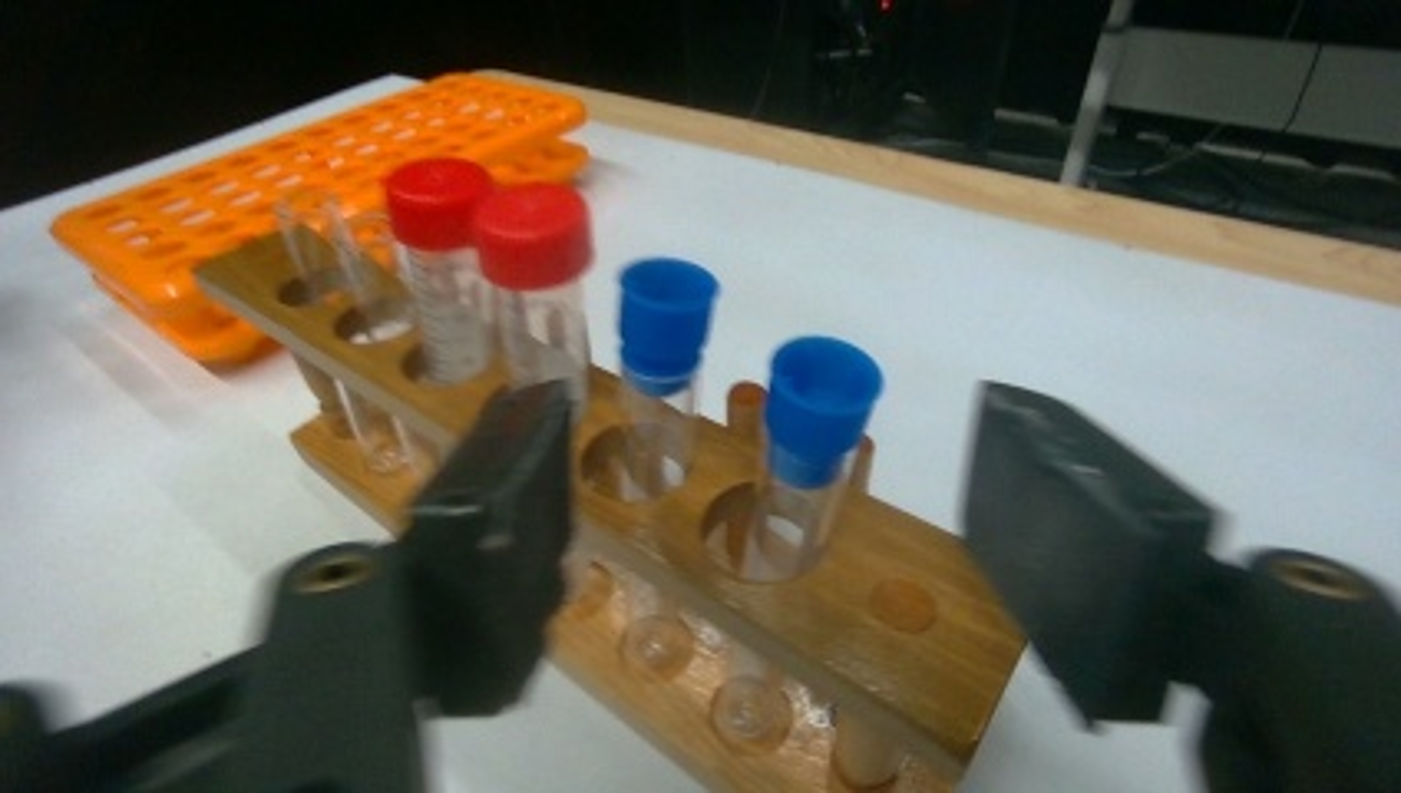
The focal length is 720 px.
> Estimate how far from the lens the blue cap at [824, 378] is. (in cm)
10.4
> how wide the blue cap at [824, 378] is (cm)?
1.4
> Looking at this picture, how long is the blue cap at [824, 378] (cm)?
2.2
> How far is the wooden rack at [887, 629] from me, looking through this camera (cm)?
11.1
